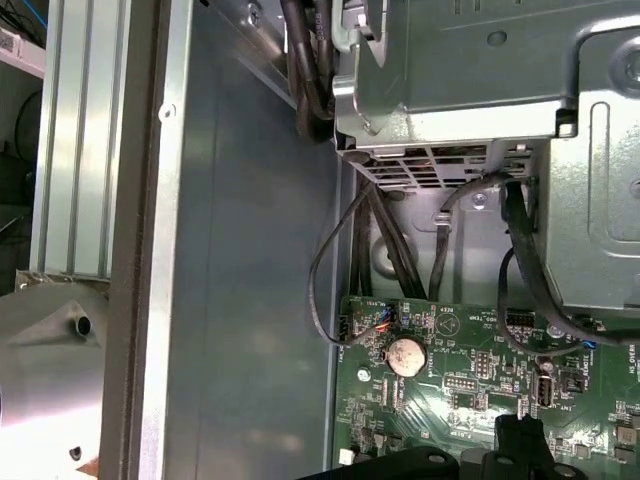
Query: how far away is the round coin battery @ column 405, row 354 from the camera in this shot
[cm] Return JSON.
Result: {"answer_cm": 20.9}
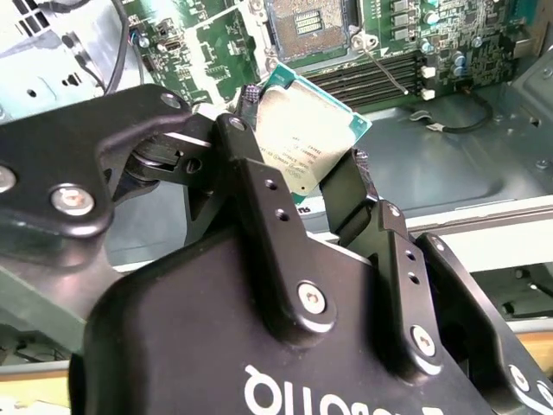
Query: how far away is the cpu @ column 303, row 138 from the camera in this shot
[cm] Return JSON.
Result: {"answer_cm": 14.9}
